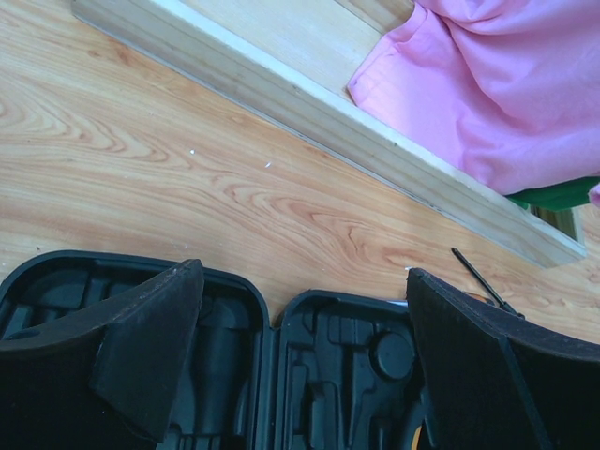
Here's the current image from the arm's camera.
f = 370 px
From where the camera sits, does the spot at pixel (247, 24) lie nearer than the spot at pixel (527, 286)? Yes
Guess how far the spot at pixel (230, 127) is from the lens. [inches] 12.2 inches
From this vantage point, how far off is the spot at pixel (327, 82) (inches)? 15.1 inches
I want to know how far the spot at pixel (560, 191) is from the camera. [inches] 13.9 inches
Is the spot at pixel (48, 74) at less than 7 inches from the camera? No
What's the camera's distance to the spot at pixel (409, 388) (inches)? 11.2 inches
